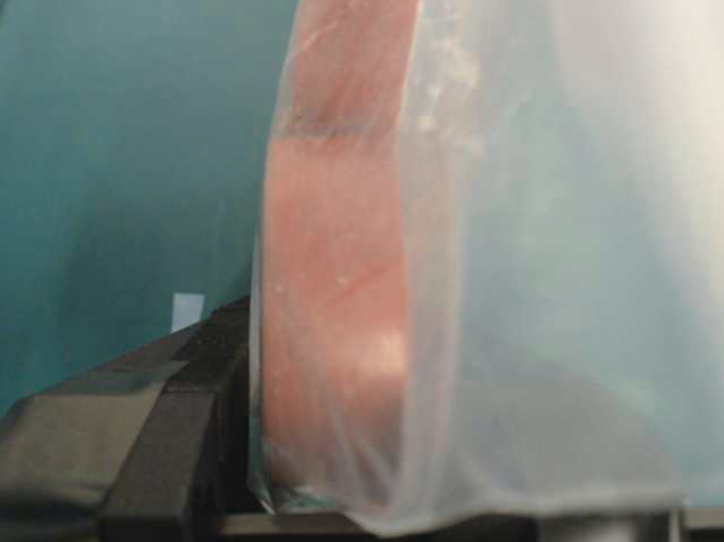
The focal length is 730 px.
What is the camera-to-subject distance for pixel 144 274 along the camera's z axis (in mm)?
211

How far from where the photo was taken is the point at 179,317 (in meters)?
0.205

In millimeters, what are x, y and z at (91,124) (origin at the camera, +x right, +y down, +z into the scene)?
(-88, -48, 233)

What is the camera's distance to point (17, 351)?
200 millimetres

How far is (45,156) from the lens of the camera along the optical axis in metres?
0.228

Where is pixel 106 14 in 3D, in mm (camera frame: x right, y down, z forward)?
(-90, -91, 253)

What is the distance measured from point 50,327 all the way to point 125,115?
75 mm

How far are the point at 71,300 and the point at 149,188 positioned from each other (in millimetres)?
42

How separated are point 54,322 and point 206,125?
7.8 centimetres

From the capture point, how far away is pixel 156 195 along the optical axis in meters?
0.223

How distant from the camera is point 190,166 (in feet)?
0.747

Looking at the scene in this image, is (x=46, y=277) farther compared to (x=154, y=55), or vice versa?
(x=154, y=55)

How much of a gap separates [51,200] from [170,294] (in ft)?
0.166

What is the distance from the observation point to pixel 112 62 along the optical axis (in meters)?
0.244

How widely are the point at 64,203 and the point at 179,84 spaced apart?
5.5cm

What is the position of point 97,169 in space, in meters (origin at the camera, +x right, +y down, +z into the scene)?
(-0.083, -0.032, 0.226)

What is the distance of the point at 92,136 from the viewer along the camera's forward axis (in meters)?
0.231

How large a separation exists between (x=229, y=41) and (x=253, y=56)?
0.035ft

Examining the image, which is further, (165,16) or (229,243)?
(165,16)

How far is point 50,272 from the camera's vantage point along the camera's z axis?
21.1 centimetres

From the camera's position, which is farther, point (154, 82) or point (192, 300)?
point (154, 82)
